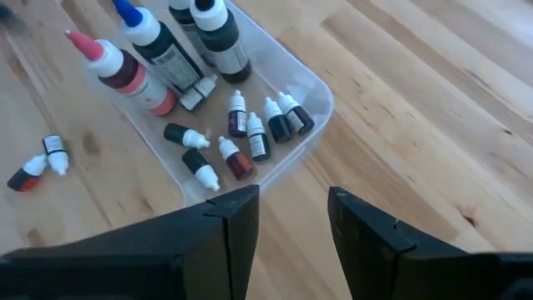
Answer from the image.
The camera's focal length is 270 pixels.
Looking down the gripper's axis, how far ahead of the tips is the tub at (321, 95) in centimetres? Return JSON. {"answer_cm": 18.8}
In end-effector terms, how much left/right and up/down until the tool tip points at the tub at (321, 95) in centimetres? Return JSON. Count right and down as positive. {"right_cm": 4.1, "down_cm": -1.1}
